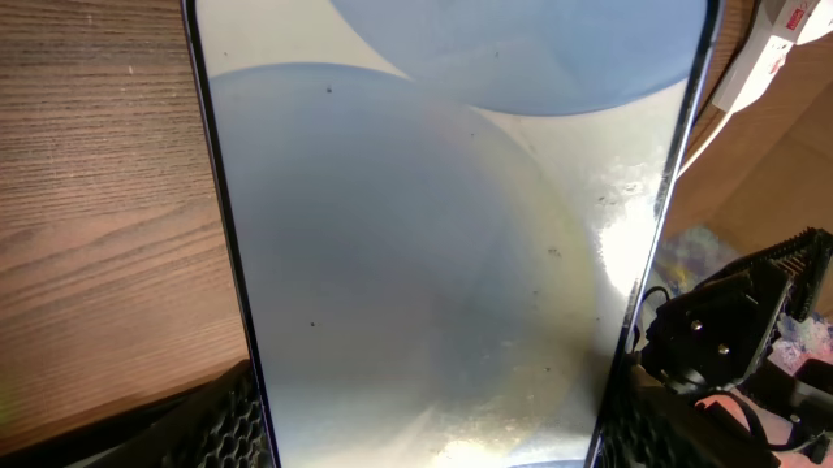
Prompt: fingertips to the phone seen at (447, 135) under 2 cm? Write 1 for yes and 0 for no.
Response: 0

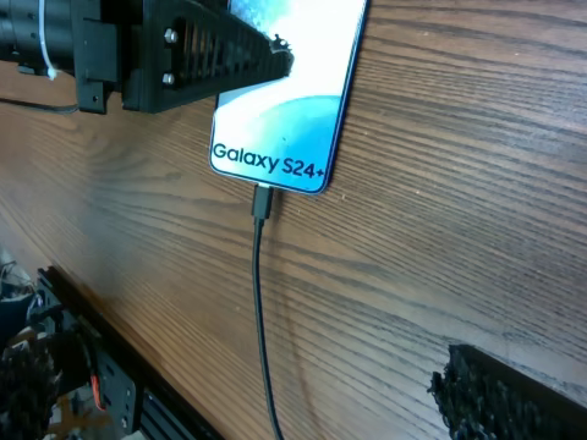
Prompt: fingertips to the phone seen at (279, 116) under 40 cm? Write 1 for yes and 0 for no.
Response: 1

